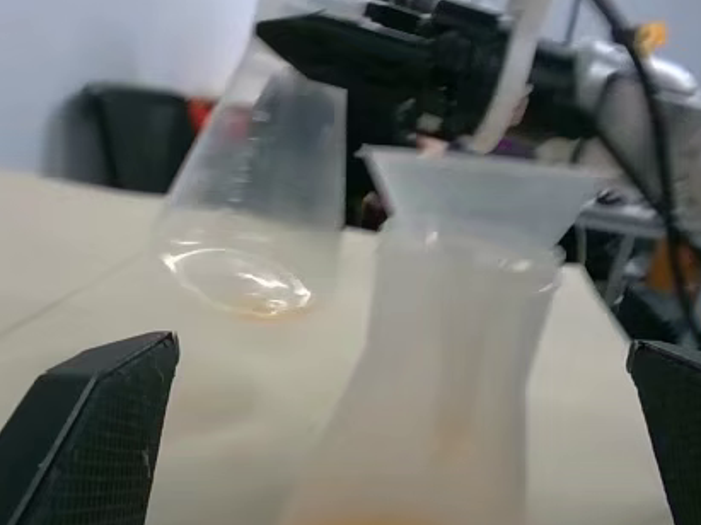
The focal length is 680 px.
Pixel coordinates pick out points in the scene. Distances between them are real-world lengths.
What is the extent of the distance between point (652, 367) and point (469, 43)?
0.19 m

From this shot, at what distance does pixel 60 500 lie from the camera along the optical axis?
6.1 centimetres

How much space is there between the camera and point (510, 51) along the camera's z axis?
252mm

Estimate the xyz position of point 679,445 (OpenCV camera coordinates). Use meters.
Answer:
(0.042, 0.024, 0.083)

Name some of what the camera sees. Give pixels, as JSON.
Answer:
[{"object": "funnel", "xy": [473, 191]}]

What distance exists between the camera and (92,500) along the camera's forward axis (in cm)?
6.8

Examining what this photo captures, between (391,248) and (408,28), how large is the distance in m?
0.14

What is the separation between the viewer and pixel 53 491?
0.06 meters

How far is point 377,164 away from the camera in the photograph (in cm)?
15.9

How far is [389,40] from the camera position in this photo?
0.827 feet

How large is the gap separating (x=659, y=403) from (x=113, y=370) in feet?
0.23

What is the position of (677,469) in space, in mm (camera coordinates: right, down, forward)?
(43, 27, 84)

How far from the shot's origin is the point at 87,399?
0.07 metres

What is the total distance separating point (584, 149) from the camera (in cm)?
28.8
